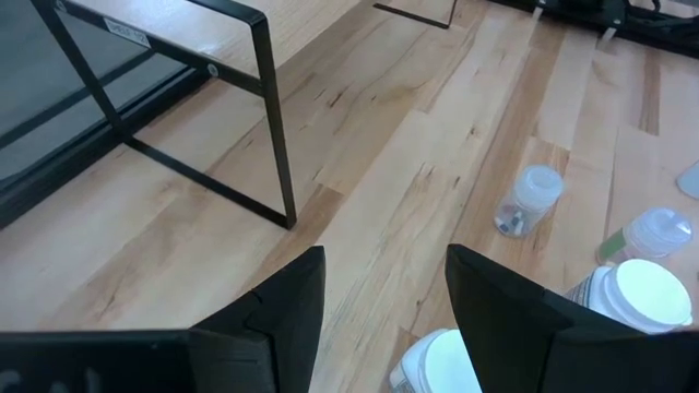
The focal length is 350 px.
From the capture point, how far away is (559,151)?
383 millimetres

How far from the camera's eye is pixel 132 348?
1.40 inches

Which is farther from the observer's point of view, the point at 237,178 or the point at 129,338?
the point at 237,178

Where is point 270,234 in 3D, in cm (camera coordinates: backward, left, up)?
(-30.4, 7.1, -2.9)

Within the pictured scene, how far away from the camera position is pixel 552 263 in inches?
11.85

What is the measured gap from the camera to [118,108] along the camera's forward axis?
36.0cm

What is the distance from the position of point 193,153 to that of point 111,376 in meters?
0.35

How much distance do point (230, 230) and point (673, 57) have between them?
65.0 cm

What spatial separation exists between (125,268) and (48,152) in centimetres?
14.9

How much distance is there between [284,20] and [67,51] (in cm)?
19.4

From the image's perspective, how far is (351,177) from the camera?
346mm

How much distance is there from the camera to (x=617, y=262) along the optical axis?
0.941ft

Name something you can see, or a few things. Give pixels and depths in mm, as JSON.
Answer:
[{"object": "white cap", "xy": [437, 360], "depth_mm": 172}]

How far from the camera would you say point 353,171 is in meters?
0.35

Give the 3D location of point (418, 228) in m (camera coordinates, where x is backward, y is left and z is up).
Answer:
(-0.315, -0.059, -0.025)

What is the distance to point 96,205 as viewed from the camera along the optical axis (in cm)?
31.2

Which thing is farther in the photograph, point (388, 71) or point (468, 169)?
point (388, 71)

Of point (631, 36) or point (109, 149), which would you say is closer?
point (109, 149)
